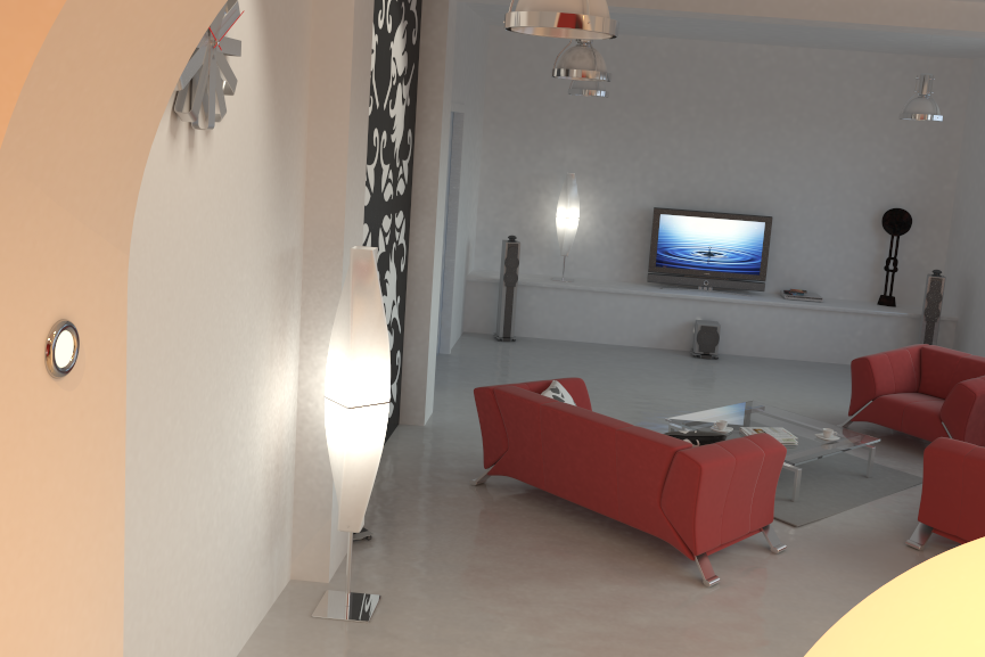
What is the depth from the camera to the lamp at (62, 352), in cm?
177.1
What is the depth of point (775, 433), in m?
7.30
